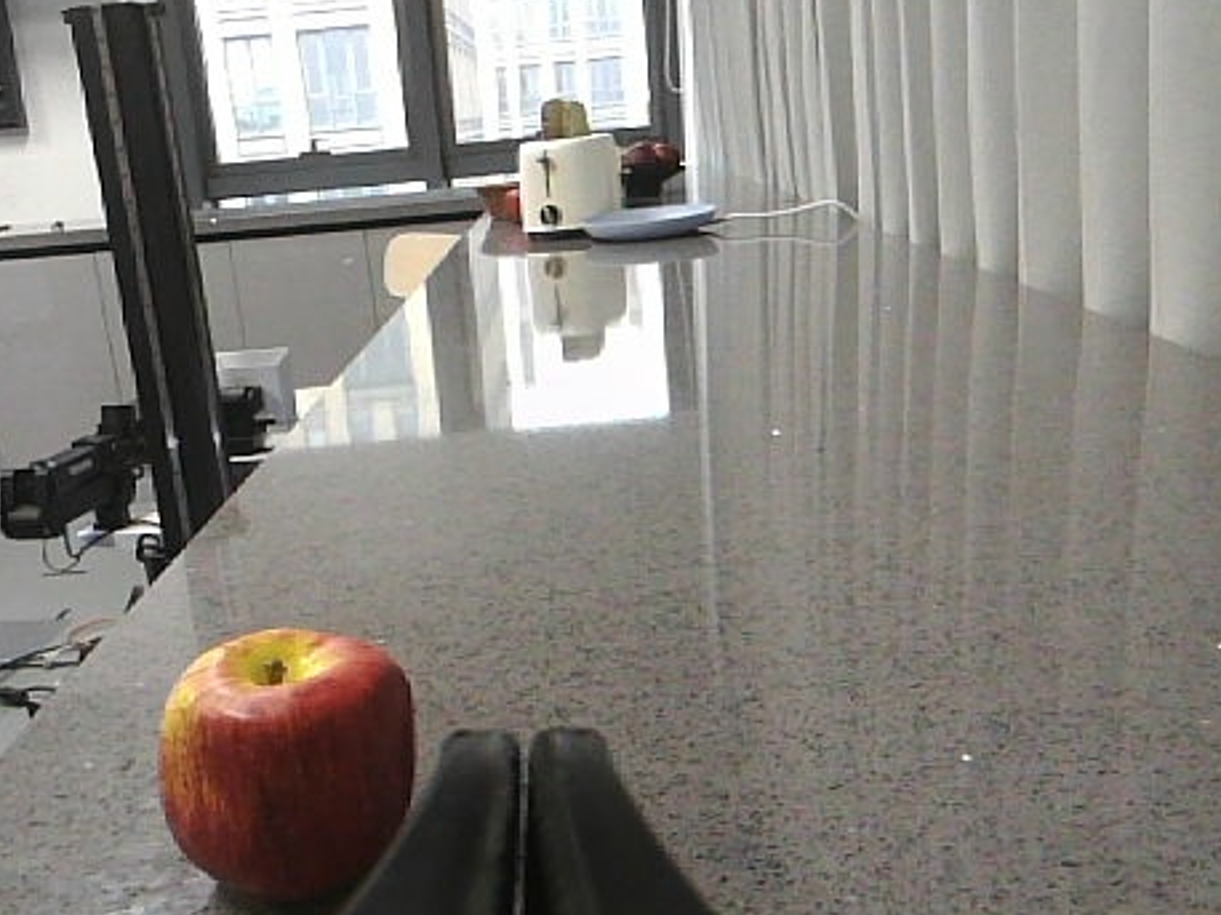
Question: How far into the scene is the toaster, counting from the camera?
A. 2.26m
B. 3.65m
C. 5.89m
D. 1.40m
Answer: A

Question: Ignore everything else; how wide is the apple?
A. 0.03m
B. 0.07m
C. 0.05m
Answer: B

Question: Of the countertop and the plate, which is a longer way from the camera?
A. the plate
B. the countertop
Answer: A

